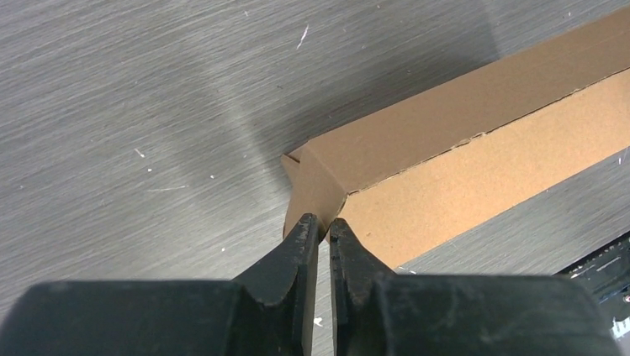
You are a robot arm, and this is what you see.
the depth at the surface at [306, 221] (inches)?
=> 5.1
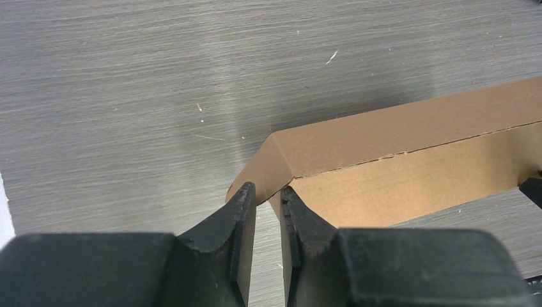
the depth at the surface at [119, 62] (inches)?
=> 13.2
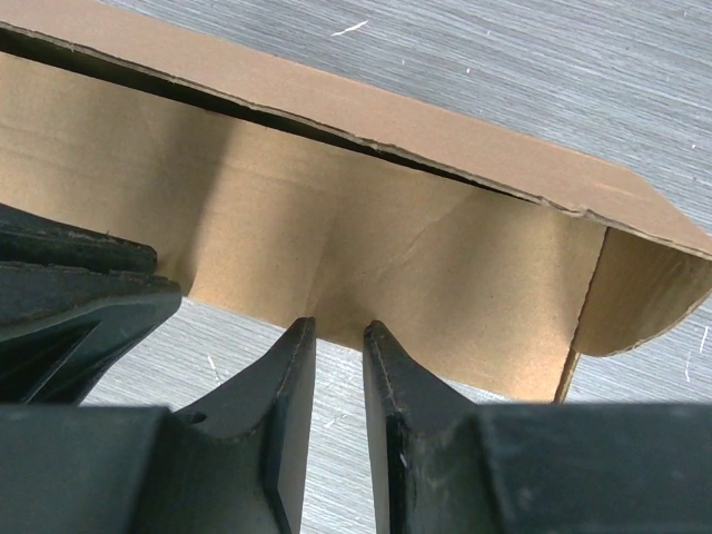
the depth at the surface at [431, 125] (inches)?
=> 5.0
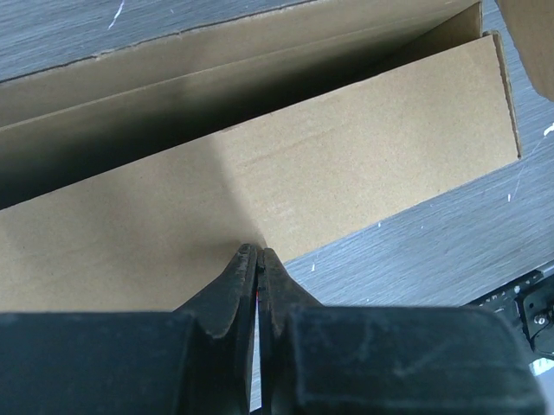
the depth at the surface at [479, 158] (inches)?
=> 6.6
